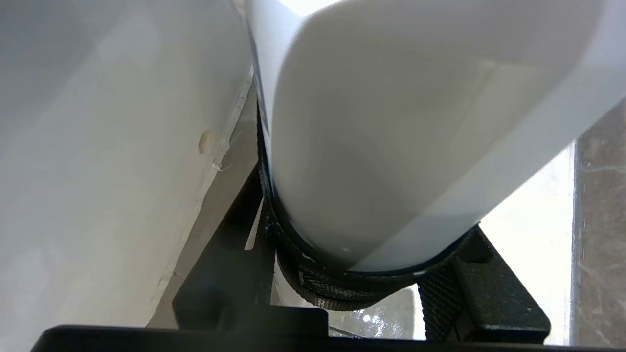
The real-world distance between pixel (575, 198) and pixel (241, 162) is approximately 29.7 cm.
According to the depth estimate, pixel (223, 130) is 26.1 cm from the camera.
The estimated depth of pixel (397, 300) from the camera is 23.7 cm.
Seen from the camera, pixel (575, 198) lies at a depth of 27.9 cm.
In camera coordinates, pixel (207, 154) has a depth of 24.7 cm.
